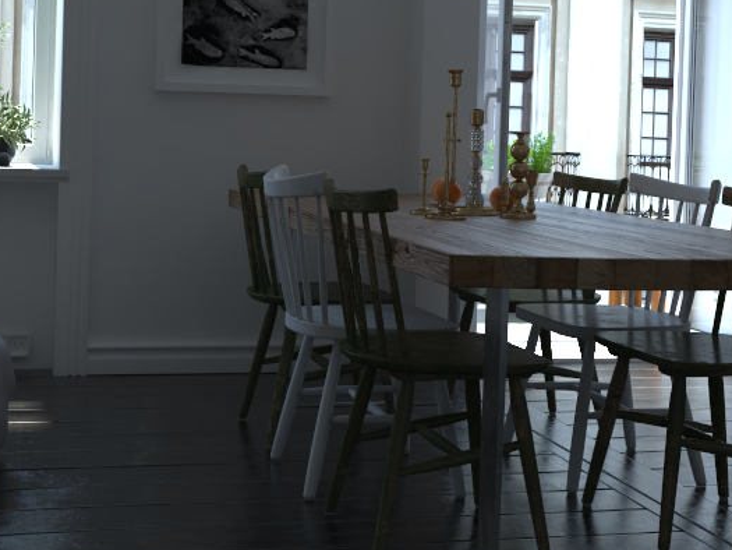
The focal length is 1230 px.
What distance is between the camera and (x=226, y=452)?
11.8 feet

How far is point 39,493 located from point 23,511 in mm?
149

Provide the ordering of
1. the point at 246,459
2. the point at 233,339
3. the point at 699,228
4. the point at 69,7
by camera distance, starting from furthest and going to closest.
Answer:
the point at 233,339
the point at 69,7
the point at 246,459
the point at 699,228

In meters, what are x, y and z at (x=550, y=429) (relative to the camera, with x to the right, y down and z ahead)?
(0.58, 0.49, 4.09)

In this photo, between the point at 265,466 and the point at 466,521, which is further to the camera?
the point at 265,466

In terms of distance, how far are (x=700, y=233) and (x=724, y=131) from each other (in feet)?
44.0

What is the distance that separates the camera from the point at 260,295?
3726mm

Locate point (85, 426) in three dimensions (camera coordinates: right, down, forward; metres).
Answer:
(-0.87, 0.47, 3.83)

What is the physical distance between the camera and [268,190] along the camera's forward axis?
3.26 metres

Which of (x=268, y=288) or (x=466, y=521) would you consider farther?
(x=268, y=288)

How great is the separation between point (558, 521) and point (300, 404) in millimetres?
1294

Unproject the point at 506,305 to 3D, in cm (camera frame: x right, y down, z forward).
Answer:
(28, 6, 252)

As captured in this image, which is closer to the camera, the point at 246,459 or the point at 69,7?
the point at 246,459

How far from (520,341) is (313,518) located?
271 cm

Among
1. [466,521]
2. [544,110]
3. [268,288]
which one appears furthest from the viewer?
[544,110]

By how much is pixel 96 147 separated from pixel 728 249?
252 centimetres

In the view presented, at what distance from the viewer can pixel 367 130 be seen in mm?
4811

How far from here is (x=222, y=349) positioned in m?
4.73

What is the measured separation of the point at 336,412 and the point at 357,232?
1.38 meters

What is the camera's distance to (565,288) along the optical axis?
2450 mm

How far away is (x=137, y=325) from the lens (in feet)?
15.2

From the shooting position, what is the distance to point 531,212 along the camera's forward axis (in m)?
3.61

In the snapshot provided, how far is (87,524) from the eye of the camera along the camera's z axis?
2925mm
